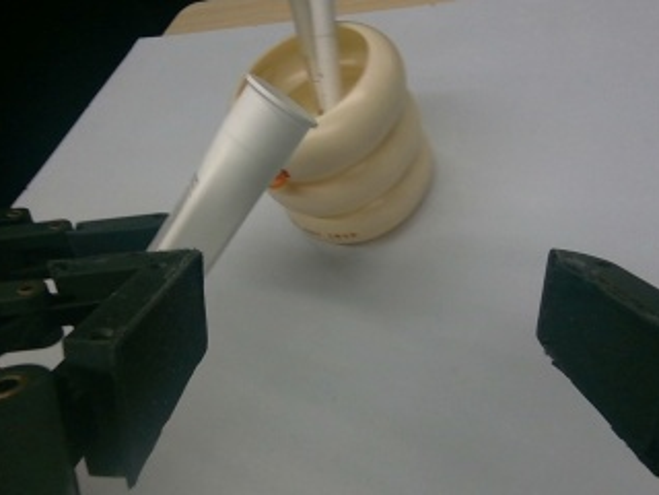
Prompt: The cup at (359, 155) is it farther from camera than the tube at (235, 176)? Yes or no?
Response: Yes

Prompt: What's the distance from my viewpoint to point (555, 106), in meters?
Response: 0.278 meters

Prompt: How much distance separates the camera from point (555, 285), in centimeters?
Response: 9.3 centimeters

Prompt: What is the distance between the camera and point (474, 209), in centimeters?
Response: 26.5 centimeters

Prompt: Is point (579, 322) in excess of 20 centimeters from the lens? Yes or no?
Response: No

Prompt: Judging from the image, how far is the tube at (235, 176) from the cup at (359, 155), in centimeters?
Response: 9.6 centimeters

